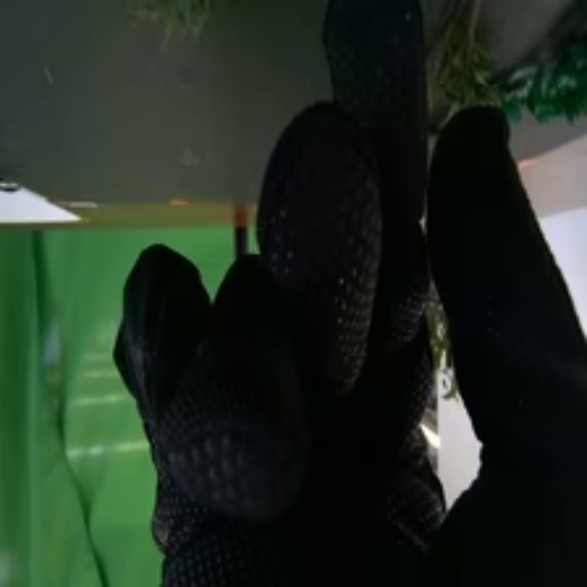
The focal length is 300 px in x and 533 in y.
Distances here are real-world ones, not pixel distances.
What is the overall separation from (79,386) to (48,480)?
230 mm

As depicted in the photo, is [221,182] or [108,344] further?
[108,344]

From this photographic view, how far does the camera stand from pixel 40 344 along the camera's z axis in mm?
1172

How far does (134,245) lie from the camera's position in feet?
4.095

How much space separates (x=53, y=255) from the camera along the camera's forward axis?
1191 mm

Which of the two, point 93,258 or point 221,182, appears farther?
point 93,258

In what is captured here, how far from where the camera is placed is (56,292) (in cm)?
119.1

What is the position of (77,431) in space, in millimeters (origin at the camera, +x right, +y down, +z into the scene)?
(-896, 322, 1199)

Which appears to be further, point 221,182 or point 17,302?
point 17,302

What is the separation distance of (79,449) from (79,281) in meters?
0.387

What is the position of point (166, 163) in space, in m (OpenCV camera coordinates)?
(-0.098, -0.054, 0.223)

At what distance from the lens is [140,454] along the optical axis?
125.6 cm

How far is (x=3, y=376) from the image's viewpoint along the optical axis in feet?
3.722

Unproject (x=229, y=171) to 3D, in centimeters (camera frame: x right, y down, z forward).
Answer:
(-5.4, -5.4, 23.7)

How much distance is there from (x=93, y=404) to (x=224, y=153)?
4.327 feet

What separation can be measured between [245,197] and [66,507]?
1358 mm

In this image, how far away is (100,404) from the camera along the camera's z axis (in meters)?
1.222

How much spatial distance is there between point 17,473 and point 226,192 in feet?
4.614

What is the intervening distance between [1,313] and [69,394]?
0.294 m

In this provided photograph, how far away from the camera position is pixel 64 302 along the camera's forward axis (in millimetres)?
1197

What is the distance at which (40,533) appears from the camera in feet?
3.803
